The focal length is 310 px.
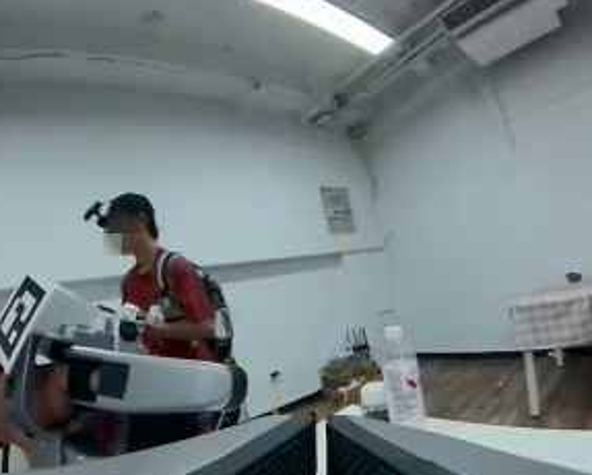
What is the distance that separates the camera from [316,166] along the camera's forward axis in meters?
3.486

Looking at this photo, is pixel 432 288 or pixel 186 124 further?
pixel 432 288

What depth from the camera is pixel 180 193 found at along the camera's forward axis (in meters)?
2.576

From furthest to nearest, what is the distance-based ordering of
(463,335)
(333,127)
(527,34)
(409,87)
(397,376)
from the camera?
(333,127) → (409,87) → (463,335) → (527,34) → (397,376)

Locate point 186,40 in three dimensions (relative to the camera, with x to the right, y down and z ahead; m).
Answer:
(-0.911, -1.628, 2.323)

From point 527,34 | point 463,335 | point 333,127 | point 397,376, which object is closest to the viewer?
point 397,376

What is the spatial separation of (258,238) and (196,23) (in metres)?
1.883

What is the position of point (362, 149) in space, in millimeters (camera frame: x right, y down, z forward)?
(860, -1168, 4013)

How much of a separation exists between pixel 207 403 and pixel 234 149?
3.014 m

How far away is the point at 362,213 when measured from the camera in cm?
370.8

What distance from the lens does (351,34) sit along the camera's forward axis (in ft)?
6.643

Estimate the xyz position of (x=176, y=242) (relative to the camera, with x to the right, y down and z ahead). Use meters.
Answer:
(-0.971, 0.034, 2.467)

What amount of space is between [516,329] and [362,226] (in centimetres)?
228.4

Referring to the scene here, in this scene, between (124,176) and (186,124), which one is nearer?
(124,176)

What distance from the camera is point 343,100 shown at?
2938mm

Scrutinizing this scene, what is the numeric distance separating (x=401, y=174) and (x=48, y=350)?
148.02 inches

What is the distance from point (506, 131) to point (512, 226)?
91.1cm

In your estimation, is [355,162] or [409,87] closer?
[409,87]

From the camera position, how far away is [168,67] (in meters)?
2.270

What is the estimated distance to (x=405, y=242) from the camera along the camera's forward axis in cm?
354.0

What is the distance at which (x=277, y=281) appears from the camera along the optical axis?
295.8 cm

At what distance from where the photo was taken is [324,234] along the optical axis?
3.317m

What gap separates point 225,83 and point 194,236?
1.447m
